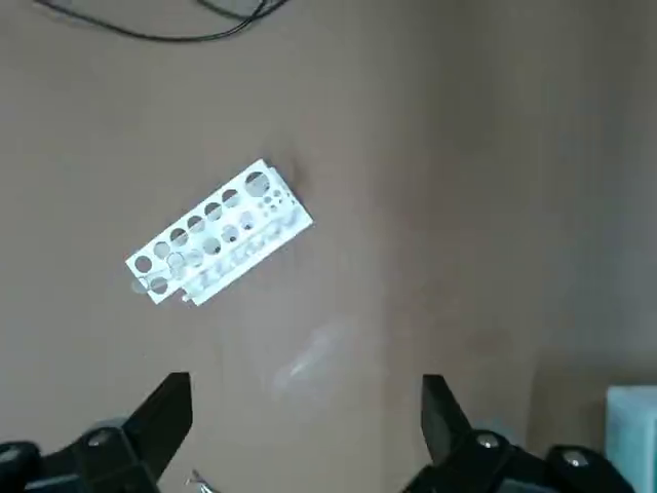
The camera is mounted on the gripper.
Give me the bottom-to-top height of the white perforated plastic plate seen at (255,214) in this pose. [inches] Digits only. 3.7
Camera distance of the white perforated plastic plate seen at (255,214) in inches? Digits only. 19.4
